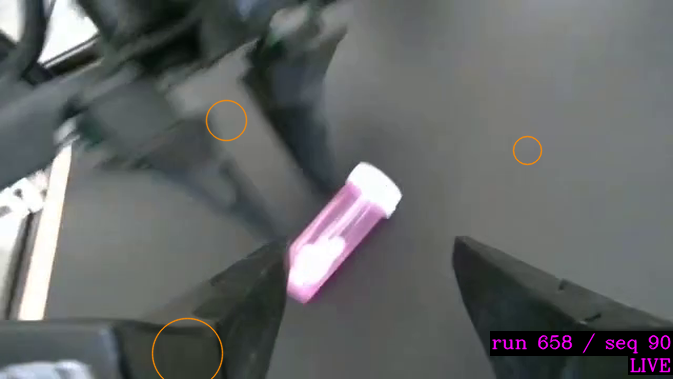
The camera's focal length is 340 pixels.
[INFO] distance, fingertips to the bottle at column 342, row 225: 51 mm
